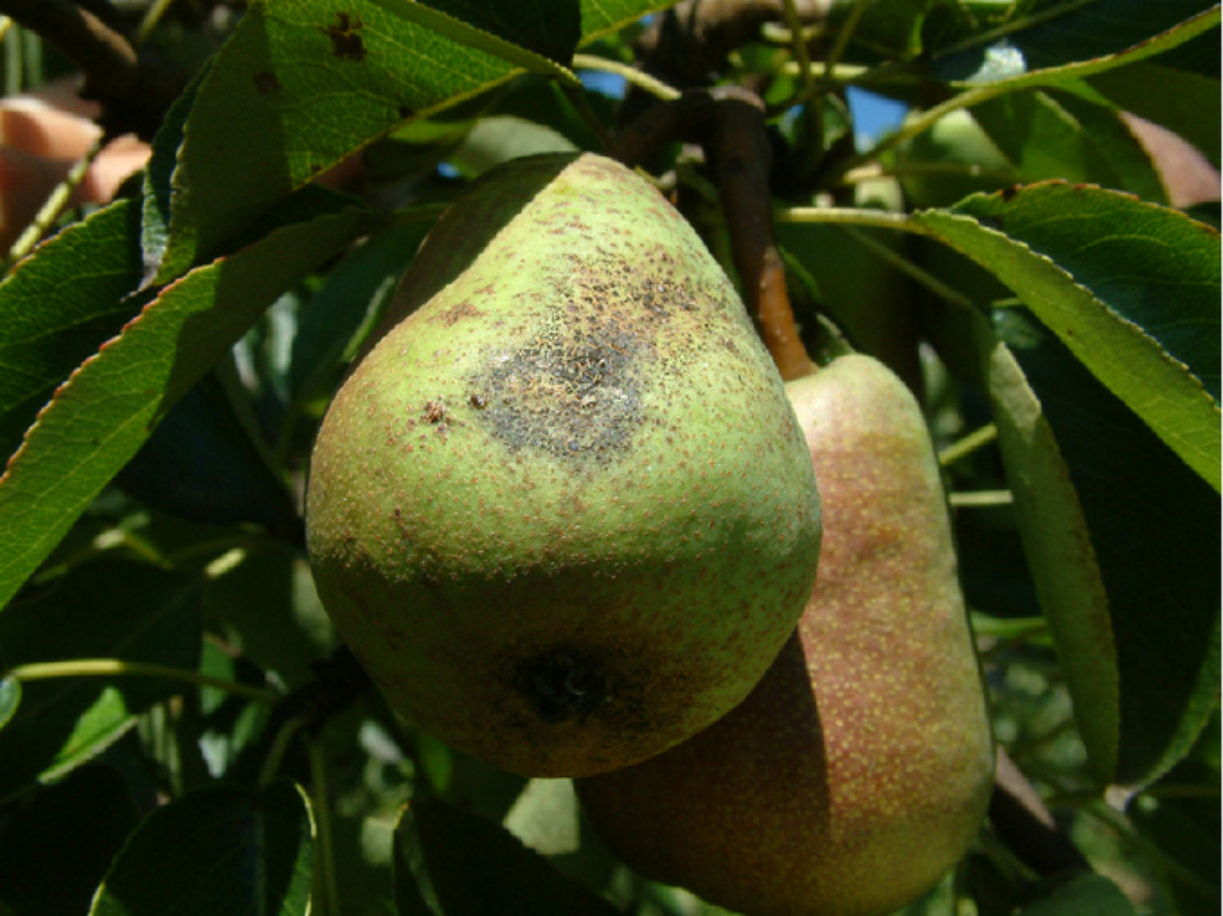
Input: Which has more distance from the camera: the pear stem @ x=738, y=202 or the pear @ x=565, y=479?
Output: The pear stem is deeper.
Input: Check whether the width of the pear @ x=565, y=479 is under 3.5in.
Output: Yes
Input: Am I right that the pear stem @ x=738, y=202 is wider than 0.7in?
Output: No
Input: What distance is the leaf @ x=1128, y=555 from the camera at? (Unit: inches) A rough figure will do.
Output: Around 10in.
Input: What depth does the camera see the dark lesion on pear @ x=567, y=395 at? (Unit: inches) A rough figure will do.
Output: Somewhere near 8in.
